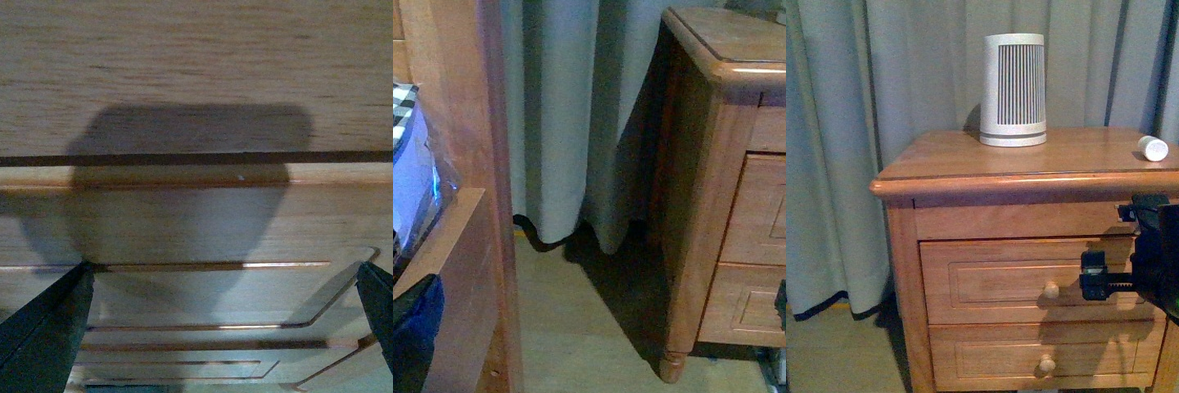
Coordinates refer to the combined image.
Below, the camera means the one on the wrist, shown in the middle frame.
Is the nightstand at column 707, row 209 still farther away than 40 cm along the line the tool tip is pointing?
no

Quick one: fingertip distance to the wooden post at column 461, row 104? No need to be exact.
Looks like 27 cm.

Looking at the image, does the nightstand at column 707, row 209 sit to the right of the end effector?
yes

